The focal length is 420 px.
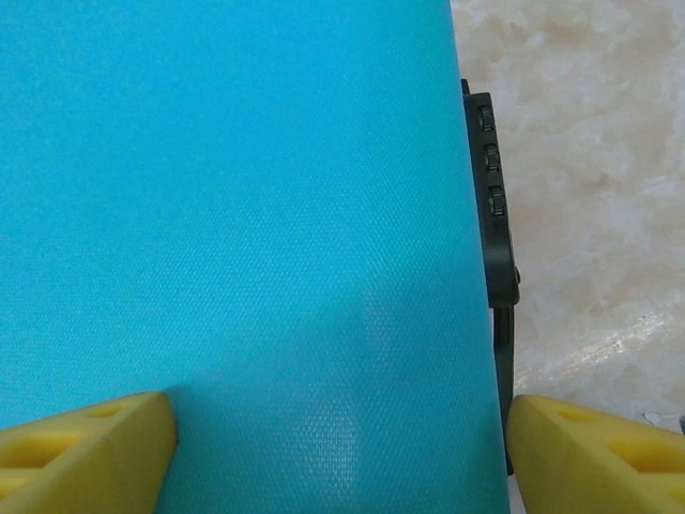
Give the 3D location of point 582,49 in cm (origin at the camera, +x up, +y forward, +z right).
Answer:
(16.2, 32.1, 19.1)

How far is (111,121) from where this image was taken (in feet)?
0.419

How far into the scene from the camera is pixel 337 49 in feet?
0.401

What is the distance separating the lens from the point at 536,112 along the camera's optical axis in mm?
315

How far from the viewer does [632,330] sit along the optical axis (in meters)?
0.260

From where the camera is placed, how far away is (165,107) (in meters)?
0.126

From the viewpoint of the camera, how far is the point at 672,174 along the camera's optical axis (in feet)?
0.919

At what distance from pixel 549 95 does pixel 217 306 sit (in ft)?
1.033

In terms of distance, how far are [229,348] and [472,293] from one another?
0.200ft

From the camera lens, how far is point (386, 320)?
0.101 metres

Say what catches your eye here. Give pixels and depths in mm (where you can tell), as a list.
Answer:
- blue shell (236, 214): 113 mm
- black combination lock (490, 161)

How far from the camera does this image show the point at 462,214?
0.351ft

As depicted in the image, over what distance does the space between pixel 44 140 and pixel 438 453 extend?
0.469ft

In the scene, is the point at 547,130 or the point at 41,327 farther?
the point at 547,130

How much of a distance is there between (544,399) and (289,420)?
5.6cm

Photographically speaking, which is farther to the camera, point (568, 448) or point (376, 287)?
point (376, 287)

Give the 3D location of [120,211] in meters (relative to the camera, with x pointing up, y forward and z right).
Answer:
(0.014, 0.119, -0.061)

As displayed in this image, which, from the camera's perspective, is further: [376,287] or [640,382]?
[640,382]
